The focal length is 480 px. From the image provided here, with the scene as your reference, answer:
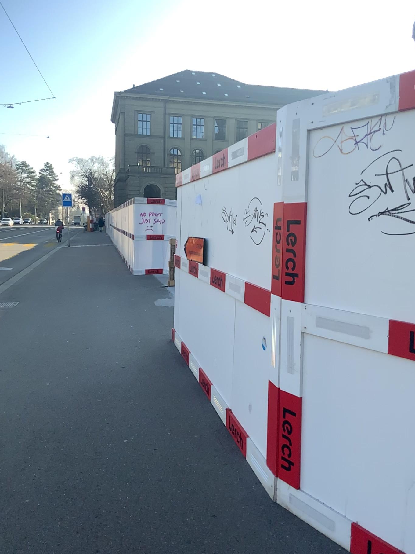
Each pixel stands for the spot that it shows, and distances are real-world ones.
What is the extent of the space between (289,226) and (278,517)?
4.99 ft

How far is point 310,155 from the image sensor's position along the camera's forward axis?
7.78 ft

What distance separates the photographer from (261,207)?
9.83ft

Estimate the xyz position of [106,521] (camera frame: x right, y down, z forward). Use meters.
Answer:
(-0.51, 1.25, 2.49)

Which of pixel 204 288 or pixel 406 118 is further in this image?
pixel 204 288

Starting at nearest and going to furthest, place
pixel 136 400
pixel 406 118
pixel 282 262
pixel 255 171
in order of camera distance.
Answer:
pixel 406 118
pixel 282 262
pixel 255 171
pixel 136 400

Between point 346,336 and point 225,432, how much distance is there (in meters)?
1.60

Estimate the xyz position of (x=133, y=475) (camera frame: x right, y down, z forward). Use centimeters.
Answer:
(-44, 120, 294)

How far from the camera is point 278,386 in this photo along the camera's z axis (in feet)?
8.62

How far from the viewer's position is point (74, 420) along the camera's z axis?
3682 millimetres

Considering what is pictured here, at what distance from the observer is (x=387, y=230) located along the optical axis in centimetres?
204

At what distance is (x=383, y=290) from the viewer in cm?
209

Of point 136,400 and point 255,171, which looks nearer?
point 255,171

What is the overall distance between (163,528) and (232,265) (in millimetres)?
1794

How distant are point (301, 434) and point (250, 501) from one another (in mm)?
506

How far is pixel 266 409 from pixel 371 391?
71 centimetres

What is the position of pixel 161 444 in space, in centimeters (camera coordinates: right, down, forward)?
(-32, 115, 335)

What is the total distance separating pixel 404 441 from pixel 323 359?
51 cm

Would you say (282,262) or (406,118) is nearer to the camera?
(406,118)

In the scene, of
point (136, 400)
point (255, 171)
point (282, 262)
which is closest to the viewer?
point (282, 262)

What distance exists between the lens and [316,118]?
2.28 m

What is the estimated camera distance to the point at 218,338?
3.94m

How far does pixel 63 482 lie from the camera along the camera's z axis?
2855 millimetres
